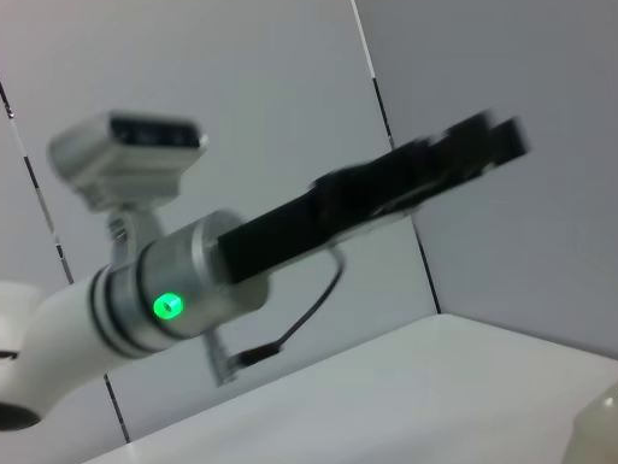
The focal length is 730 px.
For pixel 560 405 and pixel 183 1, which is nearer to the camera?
pixel 560 405

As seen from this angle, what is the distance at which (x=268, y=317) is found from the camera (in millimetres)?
852

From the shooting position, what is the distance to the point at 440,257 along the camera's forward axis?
0.871 meters

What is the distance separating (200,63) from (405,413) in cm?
42.7

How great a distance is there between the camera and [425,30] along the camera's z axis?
74.2 cm

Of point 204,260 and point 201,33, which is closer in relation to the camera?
point 204,260

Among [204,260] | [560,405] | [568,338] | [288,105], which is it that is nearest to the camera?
[204,260]

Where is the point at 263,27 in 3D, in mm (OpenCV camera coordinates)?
(-51, -228, 816)

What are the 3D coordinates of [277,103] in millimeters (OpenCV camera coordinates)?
(-36, -147, 829)

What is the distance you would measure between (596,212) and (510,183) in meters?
0.106

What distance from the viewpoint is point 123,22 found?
76.8 cm

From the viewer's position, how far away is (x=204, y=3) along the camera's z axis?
79.3cm

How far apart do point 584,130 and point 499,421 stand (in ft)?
0.803

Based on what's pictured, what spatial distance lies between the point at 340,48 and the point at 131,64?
237 millimetres

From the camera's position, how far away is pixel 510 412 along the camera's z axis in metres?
0.607

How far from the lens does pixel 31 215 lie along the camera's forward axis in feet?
2.495

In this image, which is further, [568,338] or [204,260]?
[568,338]

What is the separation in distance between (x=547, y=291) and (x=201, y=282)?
43.6 centimetres

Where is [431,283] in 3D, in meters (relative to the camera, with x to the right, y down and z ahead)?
(0.153, 0.065, 0.910)

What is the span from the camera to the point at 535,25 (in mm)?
603

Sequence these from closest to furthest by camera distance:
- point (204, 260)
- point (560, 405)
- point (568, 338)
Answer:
point (204, 260), point (560, 405), point (568, 338)

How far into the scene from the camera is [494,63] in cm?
66.4

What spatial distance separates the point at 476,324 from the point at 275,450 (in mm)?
290
